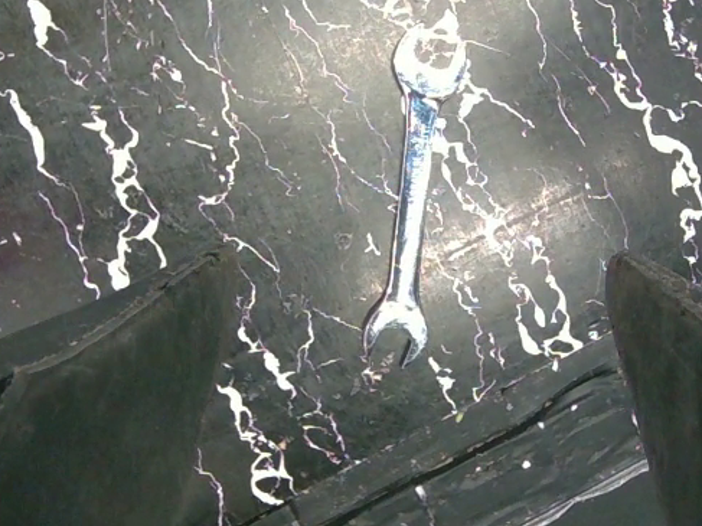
> Do you have the steel wrench in sight? Write 1 for yes and 0 for no.
1
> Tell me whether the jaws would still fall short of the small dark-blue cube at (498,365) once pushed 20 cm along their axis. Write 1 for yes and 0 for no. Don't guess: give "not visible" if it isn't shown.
not visible
